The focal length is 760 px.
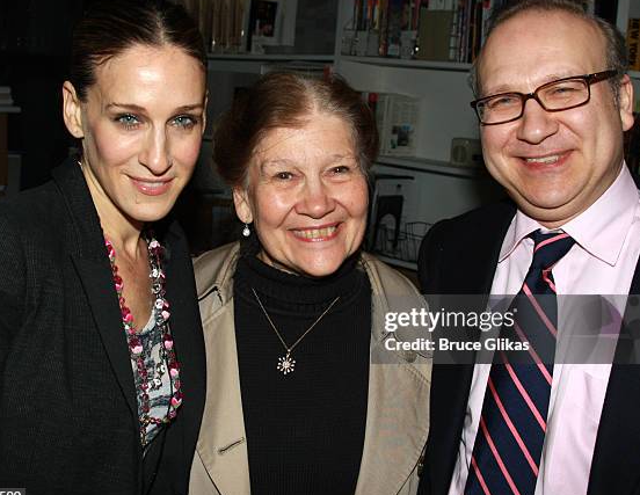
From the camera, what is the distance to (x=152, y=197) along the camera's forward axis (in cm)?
166

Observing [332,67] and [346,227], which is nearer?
[346,227]

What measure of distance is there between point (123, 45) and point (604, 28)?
3.62 feet

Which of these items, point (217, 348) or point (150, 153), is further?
point (217, 348)

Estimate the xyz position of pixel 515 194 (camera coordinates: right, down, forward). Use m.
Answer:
(0.47, -0.13, 1.84)

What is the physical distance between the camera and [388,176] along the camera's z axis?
419cm

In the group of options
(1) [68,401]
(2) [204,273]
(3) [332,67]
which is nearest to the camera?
(1) [68,401]

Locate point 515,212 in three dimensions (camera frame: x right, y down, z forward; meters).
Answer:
(0.52, -0.09, 2.02)

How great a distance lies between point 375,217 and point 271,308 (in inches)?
85.4

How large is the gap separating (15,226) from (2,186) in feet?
10.9

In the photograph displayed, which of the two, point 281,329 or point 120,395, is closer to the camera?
point 120,395

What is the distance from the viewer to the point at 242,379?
76.5 inches

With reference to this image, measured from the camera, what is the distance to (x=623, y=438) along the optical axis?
148 centimetres

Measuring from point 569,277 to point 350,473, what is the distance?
718 millimetres

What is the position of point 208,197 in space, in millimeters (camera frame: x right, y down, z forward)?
(-646, -288, 4357)

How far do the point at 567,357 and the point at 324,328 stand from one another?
65 cm

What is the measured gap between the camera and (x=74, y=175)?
1667mm

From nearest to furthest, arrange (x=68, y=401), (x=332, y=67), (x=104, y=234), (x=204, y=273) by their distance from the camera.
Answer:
(x=68, y=401) < (x=104, y=234) < (x=204, y=273) < (x=332, y=67)

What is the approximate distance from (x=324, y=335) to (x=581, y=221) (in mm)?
718

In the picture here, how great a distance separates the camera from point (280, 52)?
4.60m

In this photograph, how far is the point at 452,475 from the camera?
1797 millimetres

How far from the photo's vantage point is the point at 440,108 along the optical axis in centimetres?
417

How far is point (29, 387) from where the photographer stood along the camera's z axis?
143 cm
